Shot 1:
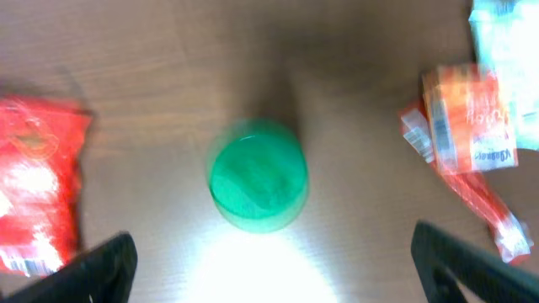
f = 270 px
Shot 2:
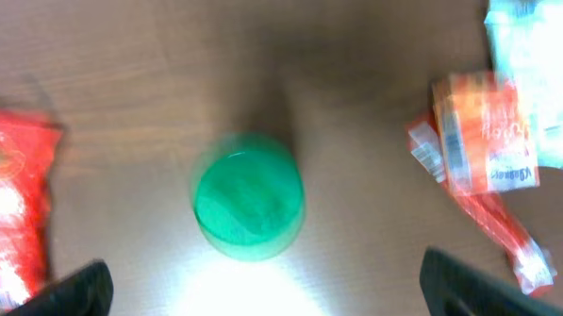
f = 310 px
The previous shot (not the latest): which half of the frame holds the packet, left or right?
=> right
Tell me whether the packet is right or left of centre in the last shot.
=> right
